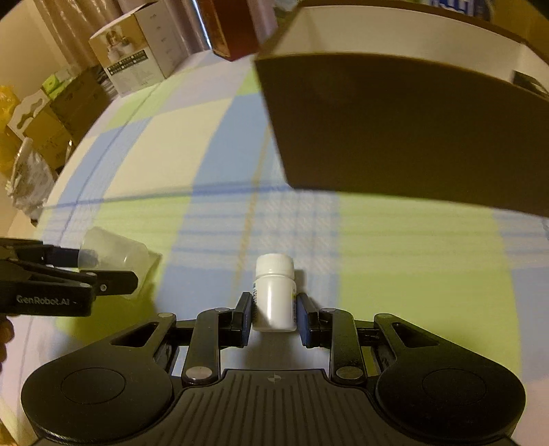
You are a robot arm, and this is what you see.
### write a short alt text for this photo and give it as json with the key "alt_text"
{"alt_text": "black robot gripper reaching for a small white item on a wooden table, with a brown box behind it"}

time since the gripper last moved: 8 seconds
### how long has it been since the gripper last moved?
it's been 8 seconds since the gripper last moved.

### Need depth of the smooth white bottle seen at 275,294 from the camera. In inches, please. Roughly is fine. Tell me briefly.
In camera coordinates, the smooth white bottle seen at 275,294 has a depth of 5 inches.

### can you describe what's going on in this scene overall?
a black gripper is lined up around a small white item on a light wooden tabletop. a brown open box sits further back, and another black mechanical arm comes in from the left next to a whitish object. there are also a few boxes and other things blurred in the background.

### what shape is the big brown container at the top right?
rectangular, like an open box

